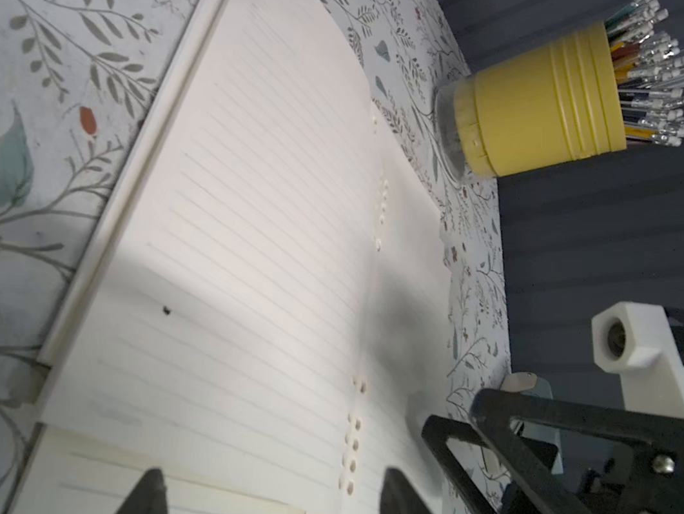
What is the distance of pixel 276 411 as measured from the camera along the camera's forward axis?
187 mm

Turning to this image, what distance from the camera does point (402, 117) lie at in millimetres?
417

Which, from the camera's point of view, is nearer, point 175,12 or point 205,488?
point 205,488

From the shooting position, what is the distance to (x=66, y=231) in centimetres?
13.1

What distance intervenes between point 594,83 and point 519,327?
37.9cm

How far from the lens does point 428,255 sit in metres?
0.394

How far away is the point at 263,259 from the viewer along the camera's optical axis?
194 mm

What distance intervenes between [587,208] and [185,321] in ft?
2.316

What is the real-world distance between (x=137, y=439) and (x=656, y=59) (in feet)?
1.577

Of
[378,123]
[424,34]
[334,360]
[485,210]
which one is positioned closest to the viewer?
[334,360]

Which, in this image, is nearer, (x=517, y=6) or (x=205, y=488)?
(x=205, y=488)

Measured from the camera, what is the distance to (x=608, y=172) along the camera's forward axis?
28.42 inches

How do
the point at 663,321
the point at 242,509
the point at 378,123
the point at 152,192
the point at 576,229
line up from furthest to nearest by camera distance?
the point at 576,229 > the point at 378,123 > the point at 663,321 > the point at 242,509 > the point at 152,192

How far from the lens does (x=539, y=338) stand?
687 millimetres

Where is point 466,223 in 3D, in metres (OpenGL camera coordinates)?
(0.141, 0.037, -0.545)

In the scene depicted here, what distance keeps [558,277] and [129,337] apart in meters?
0.683

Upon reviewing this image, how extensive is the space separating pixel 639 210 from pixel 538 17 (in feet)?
0.957

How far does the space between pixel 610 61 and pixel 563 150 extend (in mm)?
78

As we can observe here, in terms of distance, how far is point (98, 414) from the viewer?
12.8 centimetres

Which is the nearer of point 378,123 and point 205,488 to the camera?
point 205,488

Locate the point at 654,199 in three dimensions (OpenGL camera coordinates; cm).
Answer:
(42.3, 7.6, -68.1)

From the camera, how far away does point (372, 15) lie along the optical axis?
39.1 centimetres

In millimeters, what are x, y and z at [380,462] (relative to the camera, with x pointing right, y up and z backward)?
(19, -108, -255)
